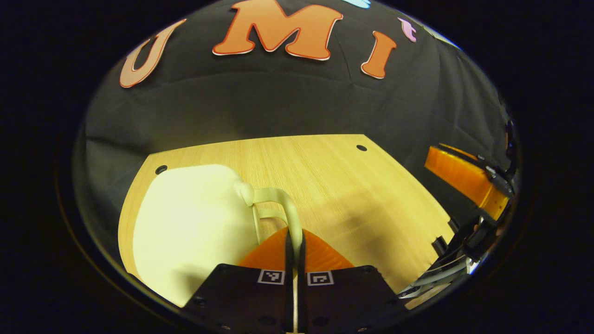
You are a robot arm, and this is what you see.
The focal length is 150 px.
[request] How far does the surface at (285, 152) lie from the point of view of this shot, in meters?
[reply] 0.544 meters
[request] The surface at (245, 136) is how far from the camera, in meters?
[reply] 0.549 meters
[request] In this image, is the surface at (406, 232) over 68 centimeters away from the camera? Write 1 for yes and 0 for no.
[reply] 0
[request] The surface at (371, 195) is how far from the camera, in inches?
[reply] 16.2 inches
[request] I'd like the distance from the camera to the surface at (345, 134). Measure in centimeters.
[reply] 70.4 centimeters
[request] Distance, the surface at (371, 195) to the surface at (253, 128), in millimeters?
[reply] 493 millimeters
